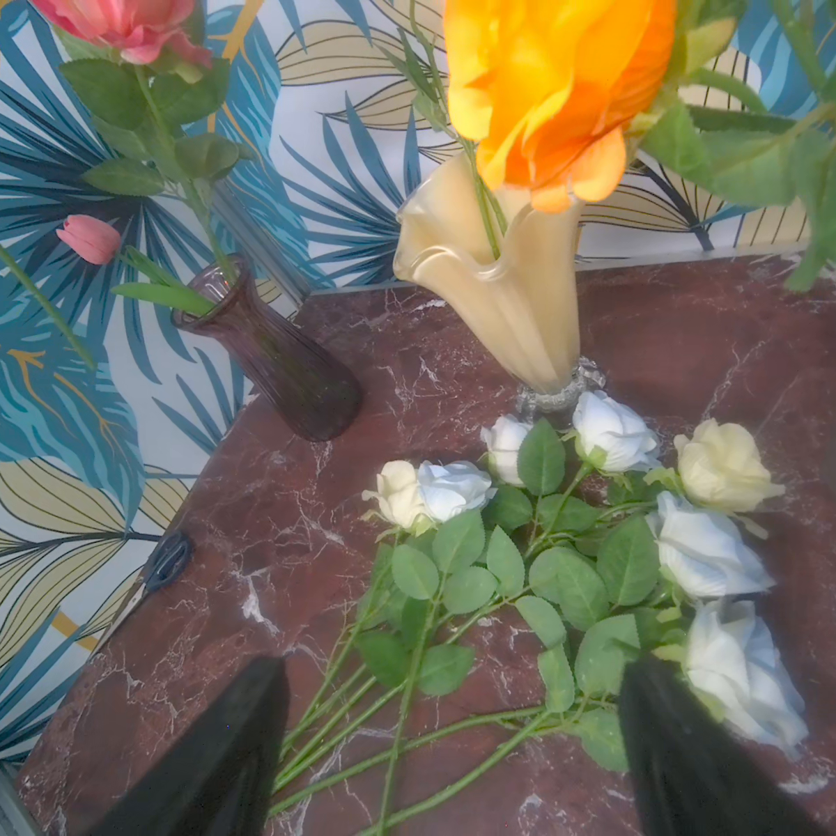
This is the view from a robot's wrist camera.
**Right or left: which way to slide the gripper toward the orange rose at pixel (555, 65)?**
right

**My camera shows the orange rose at pixel (555, 65); should I move up or down in this frame to point straight at it?**
up

**In the direction the gripper is pointing, how far off is the orange rose at pixel (555, 65), in centimeters? No need to be exact. Leave out the unit.**
6

